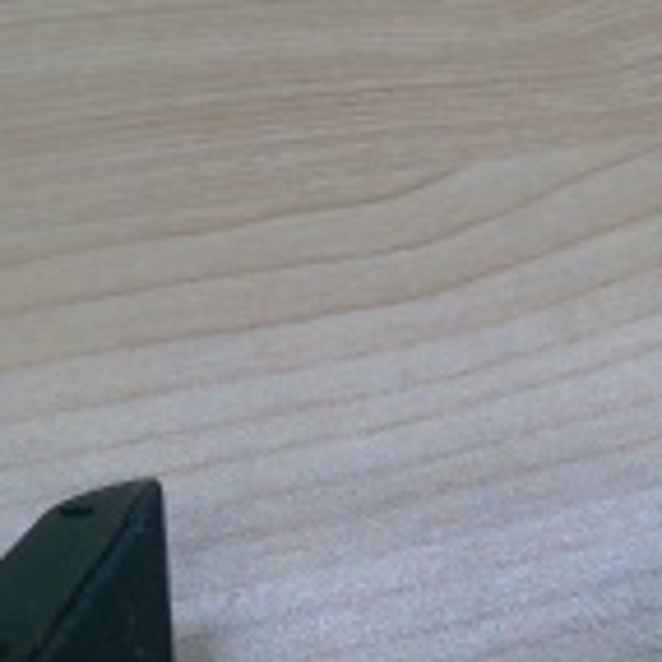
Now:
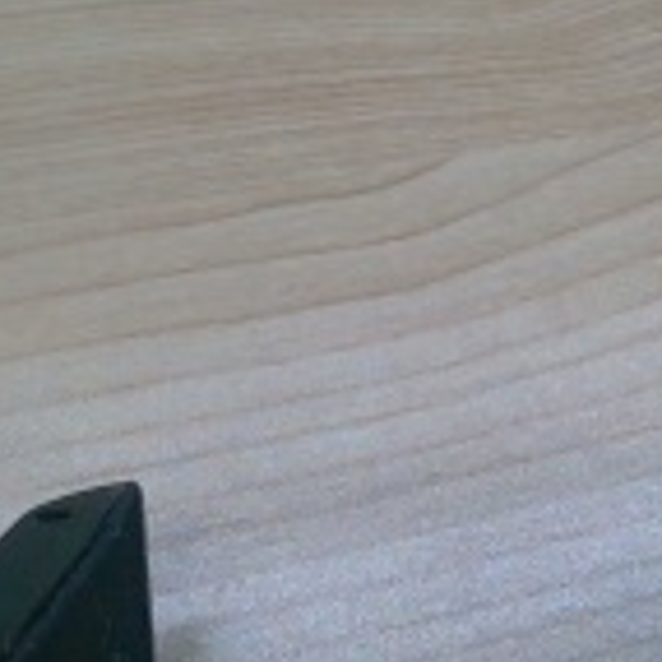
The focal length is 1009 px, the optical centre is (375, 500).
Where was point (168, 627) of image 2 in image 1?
[183, 634]
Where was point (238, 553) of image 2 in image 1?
[249, 561]
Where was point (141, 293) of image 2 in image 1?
[152, 301]
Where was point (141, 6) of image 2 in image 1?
[151, 15]
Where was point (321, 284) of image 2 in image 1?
[332, 293]
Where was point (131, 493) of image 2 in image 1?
[153, 489]
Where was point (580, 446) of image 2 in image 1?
[591, 456]
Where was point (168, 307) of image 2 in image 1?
[179, 315]
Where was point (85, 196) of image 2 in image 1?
[96, 204]
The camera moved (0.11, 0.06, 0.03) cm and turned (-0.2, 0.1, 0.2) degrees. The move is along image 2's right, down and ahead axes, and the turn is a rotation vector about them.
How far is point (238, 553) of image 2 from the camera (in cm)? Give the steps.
Same point in image 1: (249, 561)
Lens distortion: small
Without the rotation = (249, 561) rotated by (0.2, -0.1, -0.2) degrees = (247, 558)
Disparity in x = 247 - 238 = 9 px, too small to triangulate
Estimated depth: about 11.7 cm
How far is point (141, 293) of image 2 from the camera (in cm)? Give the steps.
Same point in image 1: (152, 301)
Lens distortion: small
Without the rotation = (152, 301) rotated by (0.2, -0.1, -0.2) degrees = (149, 298)
Disparity in x = 149 - 141 = 8 px, too small to triangulate
Estimated depth: about 13.5 cm
